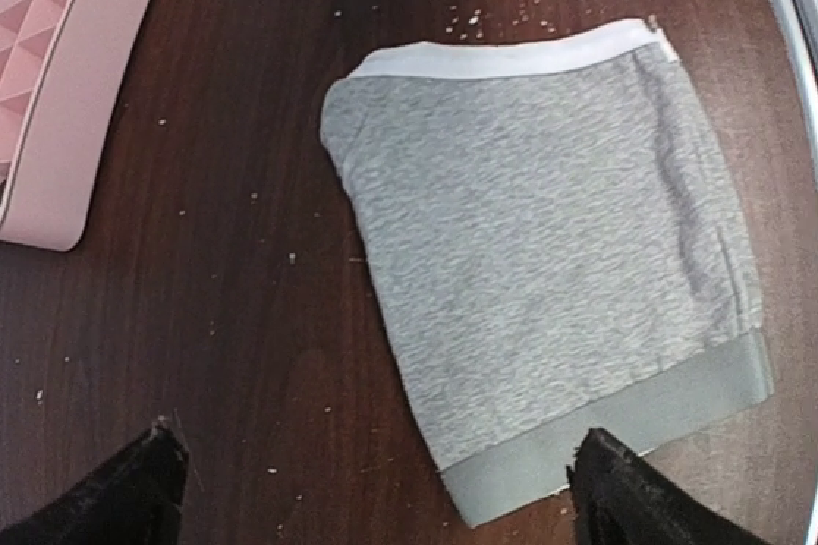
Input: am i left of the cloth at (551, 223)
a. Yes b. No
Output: a. Yes
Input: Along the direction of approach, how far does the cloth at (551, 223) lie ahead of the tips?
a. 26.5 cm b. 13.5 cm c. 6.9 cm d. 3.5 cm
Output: b. 13.5 cm
